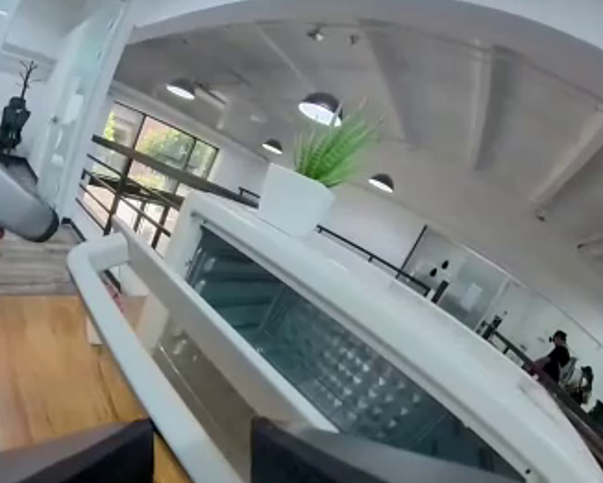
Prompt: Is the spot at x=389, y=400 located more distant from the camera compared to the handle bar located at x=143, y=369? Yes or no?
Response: yes

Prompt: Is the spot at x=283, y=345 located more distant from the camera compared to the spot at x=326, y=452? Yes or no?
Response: yes

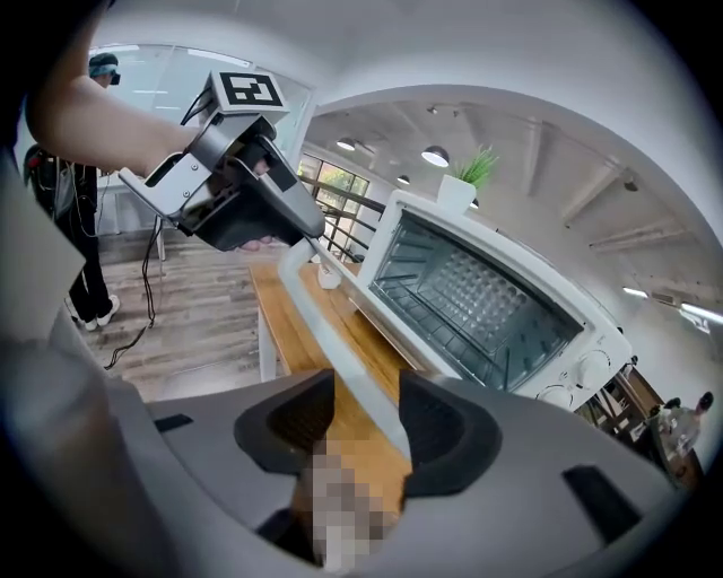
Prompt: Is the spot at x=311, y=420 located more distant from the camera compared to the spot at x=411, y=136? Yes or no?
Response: no

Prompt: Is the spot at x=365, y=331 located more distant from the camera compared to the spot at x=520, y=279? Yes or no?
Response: yes

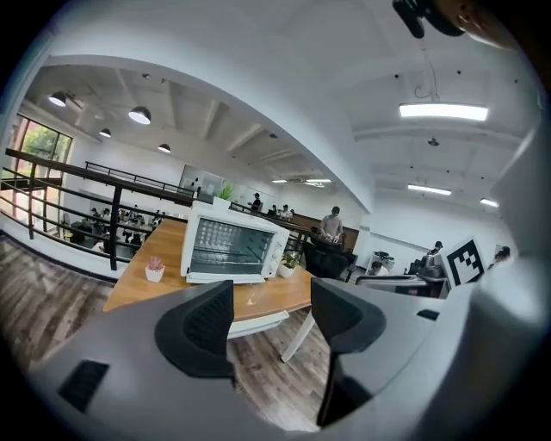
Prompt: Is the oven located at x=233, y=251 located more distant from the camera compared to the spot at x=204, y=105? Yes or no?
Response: no

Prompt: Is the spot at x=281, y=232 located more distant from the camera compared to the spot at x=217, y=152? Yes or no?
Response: no

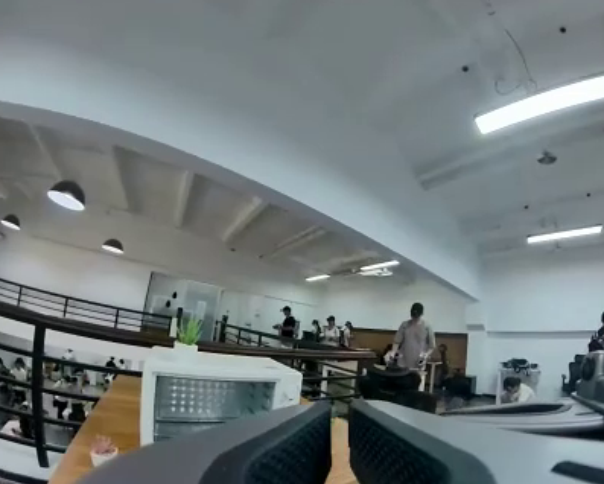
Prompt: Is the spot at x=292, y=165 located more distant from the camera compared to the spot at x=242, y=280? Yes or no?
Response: no

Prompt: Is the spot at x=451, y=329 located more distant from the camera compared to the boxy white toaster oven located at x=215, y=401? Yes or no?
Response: yes

